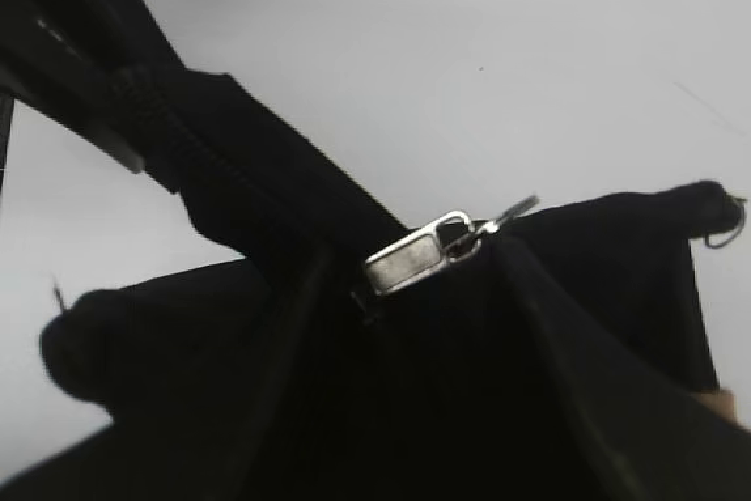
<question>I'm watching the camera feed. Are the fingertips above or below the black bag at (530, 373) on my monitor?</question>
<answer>above</answer>
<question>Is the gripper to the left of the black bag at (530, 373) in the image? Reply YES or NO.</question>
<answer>YES</answer>
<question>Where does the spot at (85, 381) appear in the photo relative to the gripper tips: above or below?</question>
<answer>below</answer>
